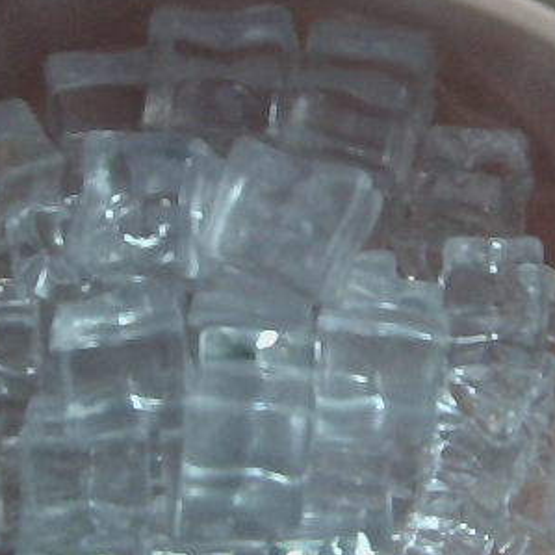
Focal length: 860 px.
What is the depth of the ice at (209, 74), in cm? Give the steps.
Real size ≈ 2.3 cm
Edges: (151, 71), (285, 80)
Apparent size = √((285 - 151)² + (80 - 71)²) = 134 px
Distance from the camera = focal length · real size / apparent size = 860 · 2.3 / 134 = 14.8 cm
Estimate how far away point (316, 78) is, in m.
0.143
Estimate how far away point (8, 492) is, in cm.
17.2
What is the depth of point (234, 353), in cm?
15.4
